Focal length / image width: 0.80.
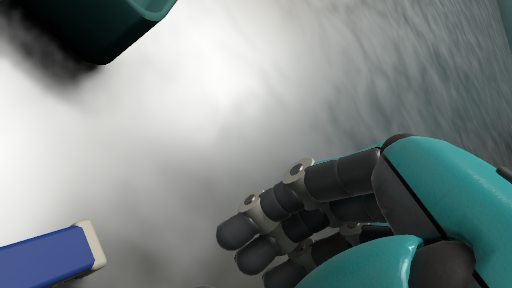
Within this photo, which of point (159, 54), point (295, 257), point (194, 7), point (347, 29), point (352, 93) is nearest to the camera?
point (295, 257)

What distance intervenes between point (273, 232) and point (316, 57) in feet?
0.82

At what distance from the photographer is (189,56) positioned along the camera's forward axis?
0.751 ft

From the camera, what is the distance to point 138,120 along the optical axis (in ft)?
0.62

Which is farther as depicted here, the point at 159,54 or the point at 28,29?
the point at 159,54

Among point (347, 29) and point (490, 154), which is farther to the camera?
point (490, 154)

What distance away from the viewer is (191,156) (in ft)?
0.68

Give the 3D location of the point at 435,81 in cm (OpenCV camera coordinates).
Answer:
(26.8, -9.3, 61.4)

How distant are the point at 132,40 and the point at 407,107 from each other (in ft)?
1.28

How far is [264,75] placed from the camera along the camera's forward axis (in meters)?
0.28

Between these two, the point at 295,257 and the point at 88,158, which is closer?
the point at 295,257

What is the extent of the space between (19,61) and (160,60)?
0.227 ft

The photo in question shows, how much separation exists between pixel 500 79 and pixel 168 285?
1249 mm

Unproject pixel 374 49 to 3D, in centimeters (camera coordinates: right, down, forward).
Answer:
(13.2, -10.5, 45.8)

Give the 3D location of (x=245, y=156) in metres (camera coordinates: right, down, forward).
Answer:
(-0.006, 0.007, 0.238)

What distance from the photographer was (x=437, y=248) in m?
0.06

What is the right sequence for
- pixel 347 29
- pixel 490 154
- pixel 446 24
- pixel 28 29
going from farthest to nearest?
1. pixel 446 24
2. pixel 490 154
3. pixel 347 29
4. pixel 28 29

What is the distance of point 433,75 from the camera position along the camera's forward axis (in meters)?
0.62

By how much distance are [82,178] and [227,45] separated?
0.13 m

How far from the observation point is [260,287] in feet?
0.70

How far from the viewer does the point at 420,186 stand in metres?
0.07

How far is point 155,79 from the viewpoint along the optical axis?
0.673 feet

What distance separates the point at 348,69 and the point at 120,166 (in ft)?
0.88
